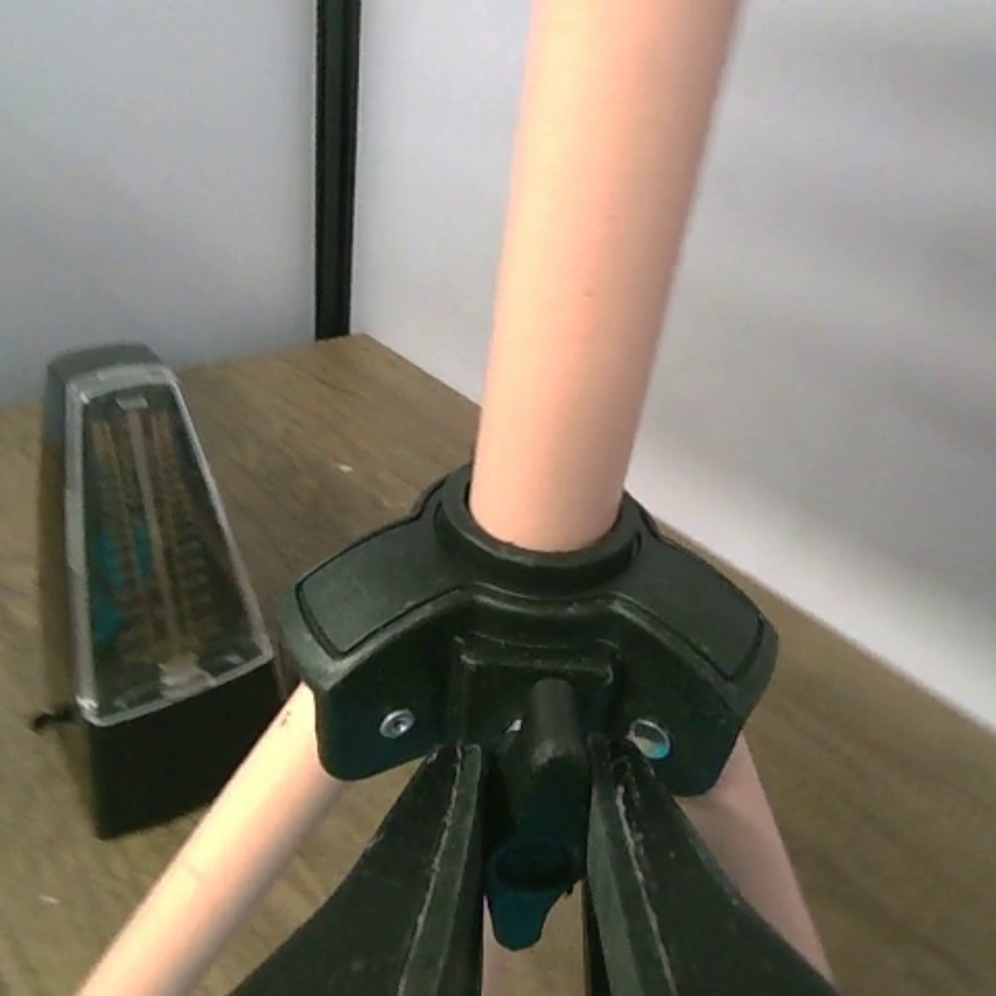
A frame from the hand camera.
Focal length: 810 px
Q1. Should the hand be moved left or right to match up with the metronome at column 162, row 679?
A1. left

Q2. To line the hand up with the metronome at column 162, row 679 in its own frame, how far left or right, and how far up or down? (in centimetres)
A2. left 15.5 cm, down 14.2 cm

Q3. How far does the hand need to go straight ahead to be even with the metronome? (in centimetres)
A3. about 20.2 cm

